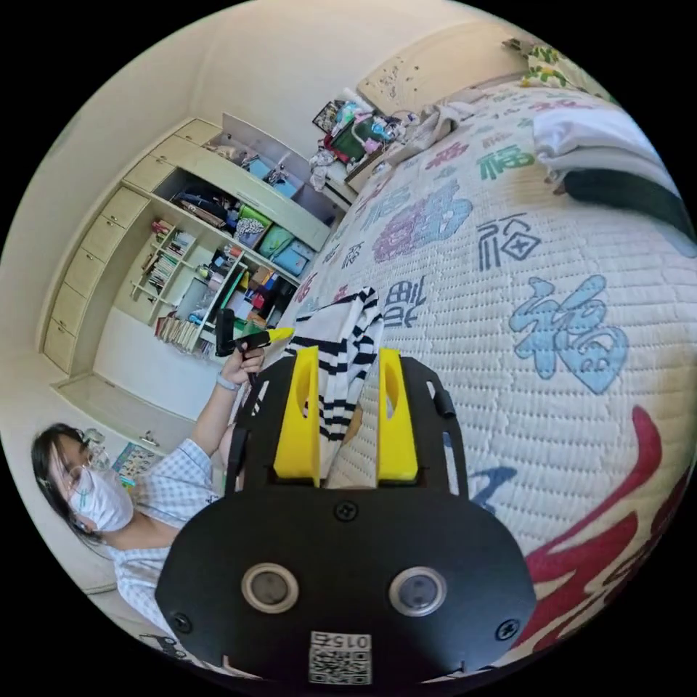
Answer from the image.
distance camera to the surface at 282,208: 2236 mm
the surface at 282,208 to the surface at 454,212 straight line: 2827 mm
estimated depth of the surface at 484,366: 154 mm
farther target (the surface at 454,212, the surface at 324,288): the surface at 324,288
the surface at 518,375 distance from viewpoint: 126 mm
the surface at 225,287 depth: 2156 mm
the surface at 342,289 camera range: 460 mm
